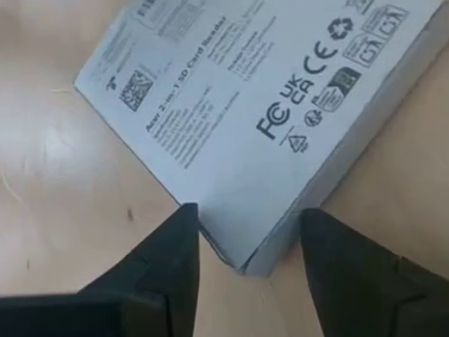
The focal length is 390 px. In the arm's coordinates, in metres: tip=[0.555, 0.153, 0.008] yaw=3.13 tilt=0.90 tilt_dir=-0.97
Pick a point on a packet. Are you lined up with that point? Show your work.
Packet: at (249, 262)
Where the gripper would land if lowered vertically: (265, 228)
Offset right in the image ≈ -0.001 m
Offset up in the image ≈ -0.010 m
Image right, in the arm's axes = (cos(yaw), sin(yaw)) = (cos(3.13), sin(3.13)) = (-1.000, 0.012)
Image up, in the arm's axes = (-sin(yaw), cos(yaw)) = (-0.012, -1.000)
Move = offset right × image right + offset up × image up = -0.001 × (-1.000, 0.012) + (-0.010) × (-0.012, -1.000) = (0.001, 0.010) m
Target = tip + move = (0.555, 0.153) + (0.001, 0.010) = (0.556, 0.163) m
Distance to move = √(0.001² + 0.010²) = 0.010 m
Lined up (within 0.02 m)? 0.010 < 0.02, so yes
